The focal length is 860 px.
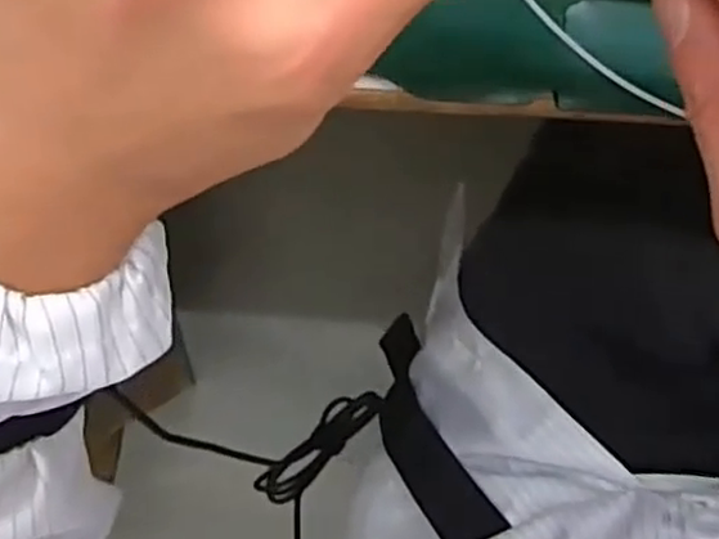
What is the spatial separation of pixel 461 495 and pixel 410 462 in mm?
40

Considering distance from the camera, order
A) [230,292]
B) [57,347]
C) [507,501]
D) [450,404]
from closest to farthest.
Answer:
[57,347], [507,501], [450,404], [230,292]

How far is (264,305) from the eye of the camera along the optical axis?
3.572 ft

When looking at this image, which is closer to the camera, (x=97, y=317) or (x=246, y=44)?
(x=246, y=44)

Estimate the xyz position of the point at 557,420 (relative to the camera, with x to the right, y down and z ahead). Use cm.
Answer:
(9.6, 7.3, 40.5)

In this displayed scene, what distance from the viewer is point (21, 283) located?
7.81 inches

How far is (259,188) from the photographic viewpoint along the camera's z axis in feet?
3.495

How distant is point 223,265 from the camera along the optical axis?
105.3 cm

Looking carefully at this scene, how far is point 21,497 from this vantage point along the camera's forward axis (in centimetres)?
27.0

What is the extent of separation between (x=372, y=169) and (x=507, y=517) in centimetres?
77.0

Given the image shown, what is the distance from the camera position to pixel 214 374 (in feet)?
3.409

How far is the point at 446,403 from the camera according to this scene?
452 millimetres

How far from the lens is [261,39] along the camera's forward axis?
0.443 feet

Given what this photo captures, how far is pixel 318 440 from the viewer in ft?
2.247

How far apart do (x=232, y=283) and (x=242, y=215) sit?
0.084 metres

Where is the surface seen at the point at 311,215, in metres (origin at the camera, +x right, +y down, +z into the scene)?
(-0.058, -0.068, 1.108)

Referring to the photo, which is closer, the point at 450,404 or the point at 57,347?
the point at 57,347

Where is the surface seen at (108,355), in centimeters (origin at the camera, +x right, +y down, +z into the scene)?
(-6.0, 2.1, 21.2)

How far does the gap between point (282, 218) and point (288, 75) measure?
0.956m

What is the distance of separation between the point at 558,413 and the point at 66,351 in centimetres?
26.5

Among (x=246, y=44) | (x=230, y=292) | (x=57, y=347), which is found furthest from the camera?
(x=230, y=292)

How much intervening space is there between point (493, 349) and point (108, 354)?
252mm

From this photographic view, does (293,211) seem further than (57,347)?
Yes
